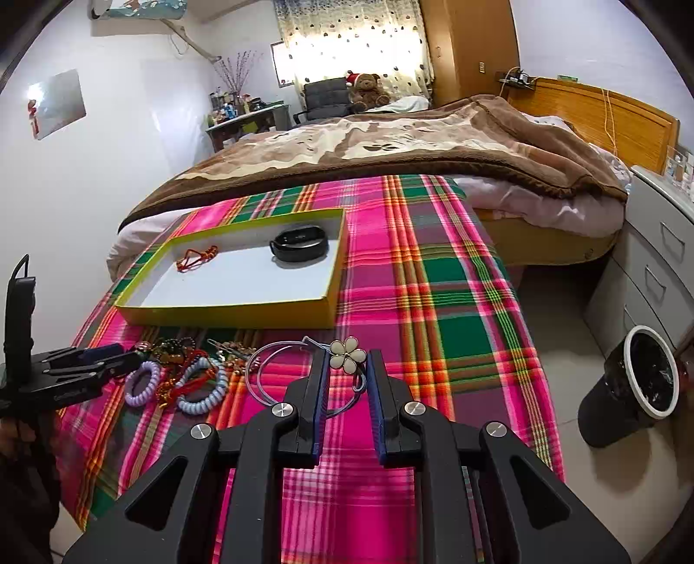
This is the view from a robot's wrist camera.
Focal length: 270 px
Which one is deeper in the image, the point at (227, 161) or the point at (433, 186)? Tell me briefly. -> The point at (227, 161), I'd say.
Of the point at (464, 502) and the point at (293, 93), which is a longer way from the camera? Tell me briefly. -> I think the point at (293, 93).
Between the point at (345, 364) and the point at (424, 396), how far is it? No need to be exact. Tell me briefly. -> Straight line: 0.07 m.
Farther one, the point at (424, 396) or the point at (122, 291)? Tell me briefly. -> The point at (122, 291), it's more distant.
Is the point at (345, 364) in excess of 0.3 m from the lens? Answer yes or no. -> no
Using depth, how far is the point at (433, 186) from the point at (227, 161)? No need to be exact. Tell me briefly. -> Best guess: 0.97 m.
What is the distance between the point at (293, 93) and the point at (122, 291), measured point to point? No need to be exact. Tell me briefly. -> The distance is about 2.68 m.
